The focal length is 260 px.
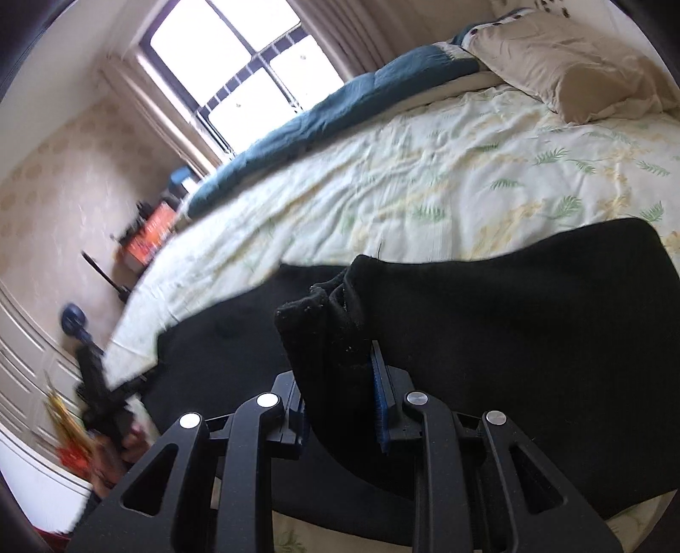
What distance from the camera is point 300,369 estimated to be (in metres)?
0.081

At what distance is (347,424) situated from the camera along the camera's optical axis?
0.097m

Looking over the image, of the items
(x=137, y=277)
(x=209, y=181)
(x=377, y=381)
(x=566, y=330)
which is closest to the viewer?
(x=377, y=381)

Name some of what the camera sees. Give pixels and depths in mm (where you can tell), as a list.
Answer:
- pants (323, 336)
- cloth (531, 340): 121 mm
- window (238, 72)

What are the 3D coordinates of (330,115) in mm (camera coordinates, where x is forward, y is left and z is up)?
(630, 39, 487)

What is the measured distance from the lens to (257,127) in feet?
5.388

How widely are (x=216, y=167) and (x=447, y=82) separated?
2005mm

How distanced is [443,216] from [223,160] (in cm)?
220.2

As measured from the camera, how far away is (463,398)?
0.395ft

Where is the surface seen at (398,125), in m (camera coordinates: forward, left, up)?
(0.488, -0.119, 0.353)

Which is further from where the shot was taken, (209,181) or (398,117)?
(209,181)

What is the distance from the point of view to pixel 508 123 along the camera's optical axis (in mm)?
275

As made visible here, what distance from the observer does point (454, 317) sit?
0.151m

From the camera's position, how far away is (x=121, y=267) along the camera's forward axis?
1564mm

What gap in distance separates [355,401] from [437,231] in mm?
178

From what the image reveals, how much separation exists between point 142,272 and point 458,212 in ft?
7.024

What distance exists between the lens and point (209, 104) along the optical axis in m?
1.448

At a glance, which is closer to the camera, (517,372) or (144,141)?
(517,372)
